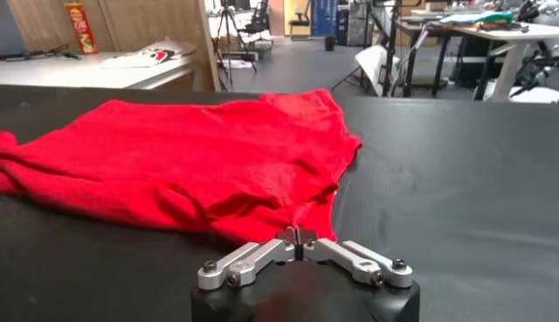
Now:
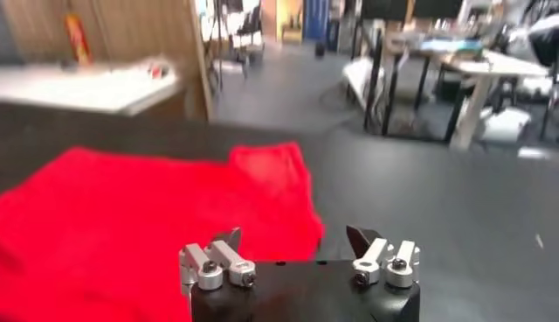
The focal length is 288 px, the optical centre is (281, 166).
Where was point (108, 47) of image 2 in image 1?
[115, 40]
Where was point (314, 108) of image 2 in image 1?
hidden
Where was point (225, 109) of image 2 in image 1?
hidden
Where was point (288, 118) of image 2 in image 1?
hidden
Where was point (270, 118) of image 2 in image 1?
hidden
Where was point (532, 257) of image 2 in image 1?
out of view
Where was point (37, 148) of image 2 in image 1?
[35, 122]
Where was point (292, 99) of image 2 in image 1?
[303, 90]
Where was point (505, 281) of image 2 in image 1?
out of view
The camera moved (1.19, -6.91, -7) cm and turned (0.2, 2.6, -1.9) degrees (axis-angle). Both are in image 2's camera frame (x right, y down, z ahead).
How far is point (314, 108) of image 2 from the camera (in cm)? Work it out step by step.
In image 1: hidden, so can't triangulate
Depth by eye ≈ 350.7 cm
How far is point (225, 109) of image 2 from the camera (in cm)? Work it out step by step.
In image 1: hidden, so can't triangulate
Depth by eye ≈ 349.9 cm
